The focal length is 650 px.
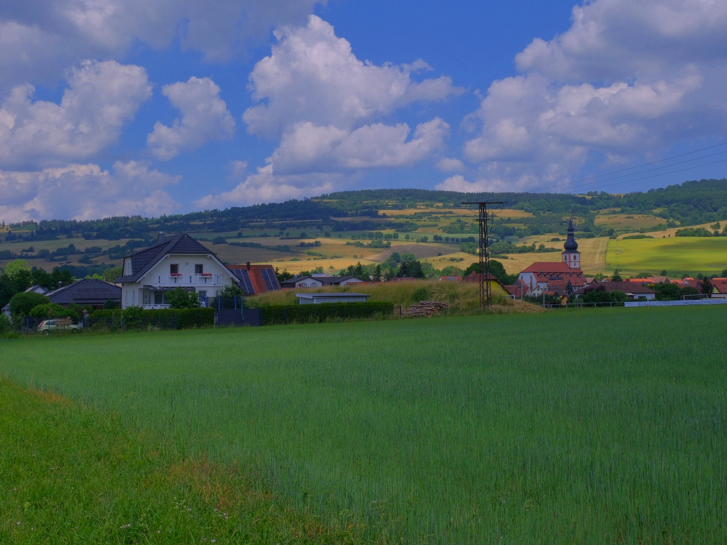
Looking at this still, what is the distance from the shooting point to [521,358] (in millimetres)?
17074

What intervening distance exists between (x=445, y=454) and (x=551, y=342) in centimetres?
1647

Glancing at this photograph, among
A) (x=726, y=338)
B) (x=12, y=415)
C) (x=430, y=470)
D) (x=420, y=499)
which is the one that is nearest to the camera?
(x=420, y=499)

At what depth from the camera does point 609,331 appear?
88.5 ft

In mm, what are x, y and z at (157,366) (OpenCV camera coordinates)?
(-5644, 2566, 18189)

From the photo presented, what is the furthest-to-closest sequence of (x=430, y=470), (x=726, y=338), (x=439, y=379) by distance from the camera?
1. (x=726, y=338)
2. (x=439, y=379)
3. (x=430, y=470)

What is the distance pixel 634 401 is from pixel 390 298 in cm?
4961

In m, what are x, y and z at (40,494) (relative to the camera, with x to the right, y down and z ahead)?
(-2.83, 1.95, 5.87)

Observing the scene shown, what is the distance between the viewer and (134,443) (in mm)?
7642

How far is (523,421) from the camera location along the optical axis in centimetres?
867

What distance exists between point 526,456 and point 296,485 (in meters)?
2.41

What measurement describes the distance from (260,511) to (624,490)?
3.05 meters

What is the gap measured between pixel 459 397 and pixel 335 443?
3.83 m

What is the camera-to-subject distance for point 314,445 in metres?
7.40

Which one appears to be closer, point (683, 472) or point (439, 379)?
point (683, 472)

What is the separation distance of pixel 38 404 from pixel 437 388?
265 inches

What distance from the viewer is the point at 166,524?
5022mm

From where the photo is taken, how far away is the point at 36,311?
45012 millimetres

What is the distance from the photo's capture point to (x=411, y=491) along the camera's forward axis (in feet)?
18.4

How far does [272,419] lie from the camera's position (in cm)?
921

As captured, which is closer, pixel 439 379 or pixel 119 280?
pixel 439 379

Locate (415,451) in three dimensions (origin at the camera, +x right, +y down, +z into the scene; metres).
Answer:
(0.56, 1.93, 7.11)

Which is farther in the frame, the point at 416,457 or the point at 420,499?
the point at 416,457
